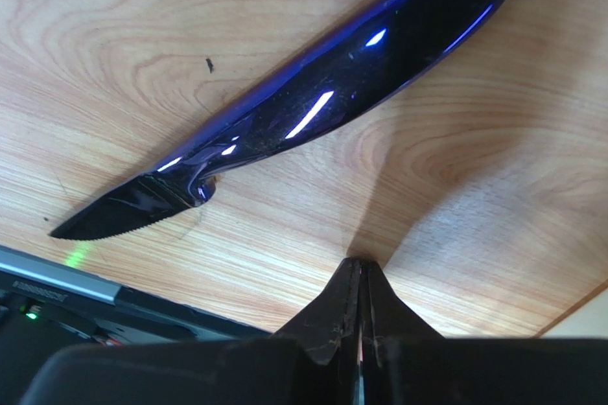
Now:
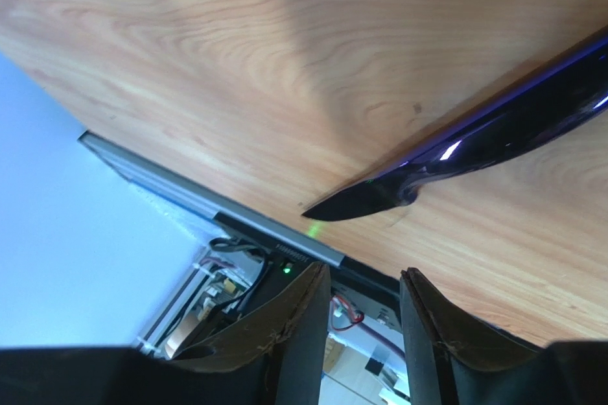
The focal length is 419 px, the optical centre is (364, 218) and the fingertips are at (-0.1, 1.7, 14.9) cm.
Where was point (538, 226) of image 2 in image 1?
[357, 220]
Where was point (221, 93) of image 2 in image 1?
out of view
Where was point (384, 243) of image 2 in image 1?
[172, 263]
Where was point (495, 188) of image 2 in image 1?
[310, 175]
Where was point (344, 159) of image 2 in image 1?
[109, 146]
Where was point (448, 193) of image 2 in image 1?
[253, 186]
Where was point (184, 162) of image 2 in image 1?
out of view
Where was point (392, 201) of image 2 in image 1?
[178, 203]
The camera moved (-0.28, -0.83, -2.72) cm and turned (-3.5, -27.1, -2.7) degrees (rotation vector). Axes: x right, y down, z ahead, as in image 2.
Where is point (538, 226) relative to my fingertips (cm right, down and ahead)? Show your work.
Match in image 1: (357, 220)
Lens distortion: small
With the camera's turn undone = (357, 220) rotated by (3.5, 27.1, 2.7) degrees = (570, 197)
Disparity in x = 570 - 538 = 32 px
Pixels from centre = 570 - 364 = 206 px
Depth = (focal length · move right - pixels from centre · move ahead) / disparity = (419 · (-0.28) - 206 · (-2.72)) / 32 = (-117.32 - (-560.32)) / 32 = 443 / 32 = 13.8 cm
Right of the camera = (x - centre x) · depth / focal length = (538 - 364) · 13.8 / 419 = 5.7 cm
Down from the camera = (y - centre y) · depth / focal length = (226 - 218) · 13.8 / 419 = 0.3 cm
Offset = (right, down, depth) - fingertips = (5.7, 0.3, 13.8) - (-0.1, 1.7, 14.9) = (5.8, -1.4, -1.1) cm
Between the fingers? no
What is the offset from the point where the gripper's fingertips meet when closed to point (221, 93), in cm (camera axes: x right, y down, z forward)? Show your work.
Match in image 1: out of view, so can't triangulate
Depth ≈ 18.5 cm
Right of the camera = (x - centre x) · depth / focal length = (221 - 364) · 18.5 / 419 = -6.3 cm
Down from the camera = (y - centre y) · depth / focal length = (93 - 218) · 18.5 / 419 = -5.5 cm
Offset = (right, down, depth) - fingertips = (-6.3, -5.5, 18.5) - (-0.1, 1.7, 14.9) = (-6.2, -7.2, 3.6) cm
Between the fingers? no
